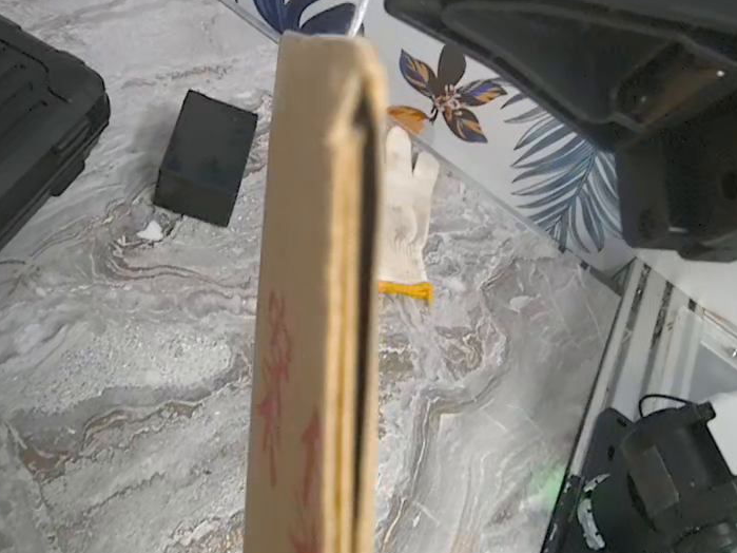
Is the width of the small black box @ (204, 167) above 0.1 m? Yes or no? No
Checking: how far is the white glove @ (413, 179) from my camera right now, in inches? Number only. 29.6
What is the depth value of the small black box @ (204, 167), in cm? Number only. 62.3
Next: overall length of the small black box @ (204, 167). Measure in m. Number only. 0.112
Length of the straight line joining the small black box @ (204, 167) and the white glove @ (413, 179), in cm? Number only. 23.6
